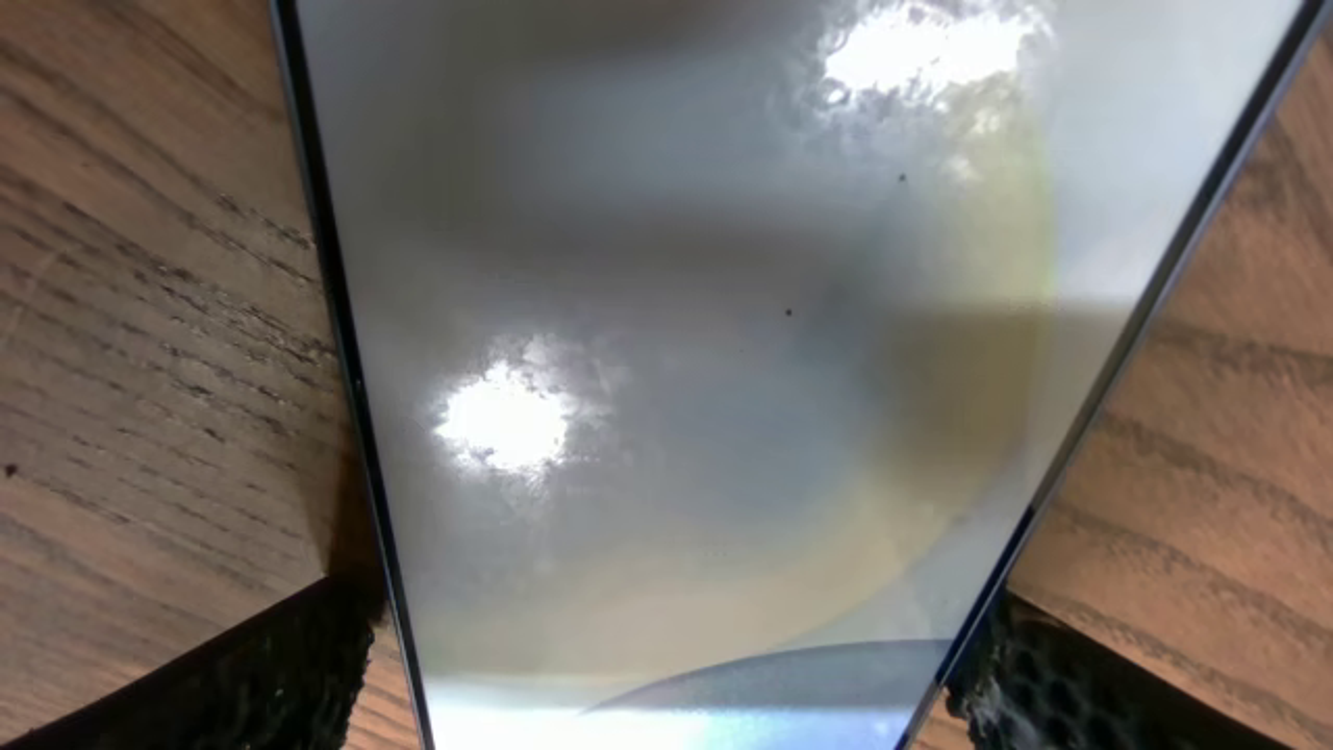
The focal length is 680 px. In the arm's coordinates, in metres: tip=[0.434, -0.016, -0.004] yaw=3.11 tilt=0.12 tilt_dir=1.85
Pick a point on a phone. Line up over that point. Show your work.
Phone: pixel (757, 246)
Going straight down, the gripper lands at: (661, 602)
Error right in the picture ≈ 0.010 m
Error up in the picture ≈ 0.054 m
Picture right, in the arm's axes = (cos(yaw), sin(yaw)) = (cos(3.11), sin(3.11)) = (-1.000, 0.032)
Picture up, in the arm's axes = (-sin(yaw), cos(yaw)) = (-0.032, -1.000)
Move = error right · picture right + error up · picture up = 0.010 · (-1.000, 0.032) + 0.054 · (-0.032, -1.000) = (-0.012, -0.054) m
Target = tip + move = (0.434, -0.016) + (-0.012, -0.054) = (0.422, -0.070) m
Distance to move = √((-0.012)² + (-0.054)²) = 0.055 m
Lined up before the move (within 0.02 m)? 0.055 ≥ 0.02, so no
